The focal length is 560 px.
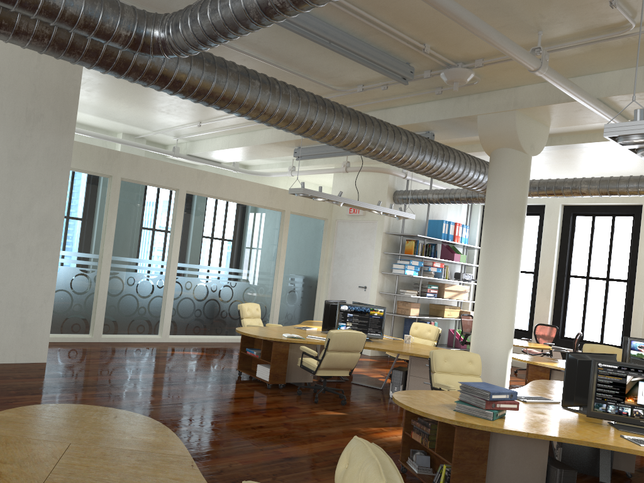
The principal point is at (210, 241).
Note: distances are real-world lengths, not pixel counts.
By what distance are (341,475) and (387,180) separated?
1082 cm

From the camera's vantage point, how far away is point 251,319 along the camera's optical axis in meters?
10.1

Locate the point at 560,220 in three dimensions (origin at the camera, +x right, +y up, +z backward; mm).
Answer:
(8205, 495, -13095)

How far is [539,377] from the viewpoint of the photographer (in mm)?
8646

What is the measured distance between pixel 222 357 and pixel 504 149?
5.61m

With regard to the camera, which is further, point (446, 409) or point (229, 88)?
point (229, 88)

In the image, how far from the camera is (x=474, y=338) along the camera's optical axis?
767 cm

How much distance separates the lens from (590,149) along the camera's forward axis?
9.85 meters

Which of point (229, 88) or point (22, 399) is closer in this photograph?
point (229, 88)

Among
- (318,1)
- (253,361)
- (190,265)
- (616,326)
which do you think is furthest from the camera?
(616,326)

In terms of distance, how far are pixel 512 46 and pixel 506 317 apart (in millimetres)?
3790

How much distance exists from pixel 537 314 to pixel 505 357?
22.6ft

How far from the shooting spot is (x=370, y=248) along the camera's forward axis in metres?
12.8

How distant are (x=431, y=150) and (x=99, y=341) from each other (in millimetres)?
6416

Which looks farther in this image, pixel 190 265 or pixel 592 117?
pixel 190 265

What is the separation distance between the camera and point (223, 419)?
618cm

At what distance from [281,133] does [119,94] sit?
10.3ft

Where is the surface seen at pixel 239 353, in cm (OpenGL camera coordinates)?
(45, -174, -864)

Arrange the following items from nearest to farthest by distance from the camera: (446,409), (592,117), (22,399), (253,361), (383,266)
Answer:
1. (446,409)
2. (22,399)
3. (592,117)
4. (253,361)
5. (383,266)

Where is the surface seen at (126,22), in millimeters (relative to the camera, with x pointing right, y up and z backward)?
(-660, 1708, -4358)

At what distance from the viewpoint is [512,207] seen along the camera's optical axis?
749 centimetres

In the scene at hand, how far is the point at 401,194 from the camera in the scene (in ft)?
41.0

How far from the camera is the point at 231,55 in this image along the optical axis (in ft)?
24.0
